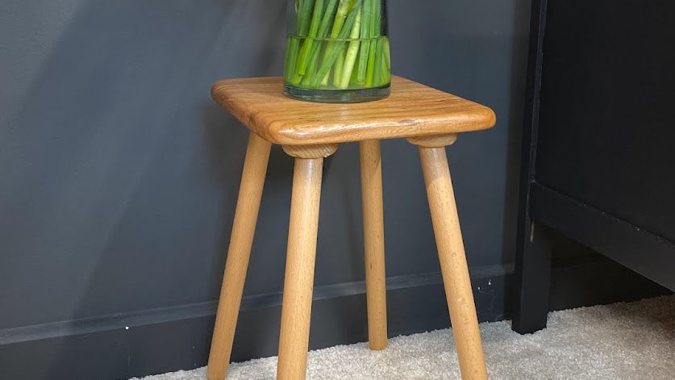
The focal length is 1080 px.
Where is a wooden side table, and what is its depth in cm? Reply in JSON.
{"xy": [308, 153], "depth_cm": 97.5}
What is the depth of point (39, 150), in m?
1.224
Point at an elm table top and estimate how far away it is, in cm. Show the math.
Pixel: (347, 116)
Edges: (218, 102), (494, 119)
Size in the image = sqrt((494 - 218)^2 + (119 - 102)^2) = 277 px
Physical size ≈ 26.0 cm
Depth = focal length * physical size / size in the image = 1080 * 26.0 / 277 = 101.4 cm
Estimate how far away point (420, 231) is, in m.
1.431
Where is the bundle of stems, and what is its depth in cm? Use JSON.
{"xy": [339, 6], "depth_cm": 103.1}
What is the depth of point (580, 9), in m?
1.280
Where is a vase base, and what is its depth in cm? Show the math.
Pixel: (337, 94)
Edges: (285, 93), (388, 94)
Size in the image = sqrt((388 - 285)^2 + (94 - 93)^2) = 103 px
Physical size ≈ 10.1 cm
Depth = focal length * physical size / size in the image = 1080 * 10.1 / 103 = 105.9 cm
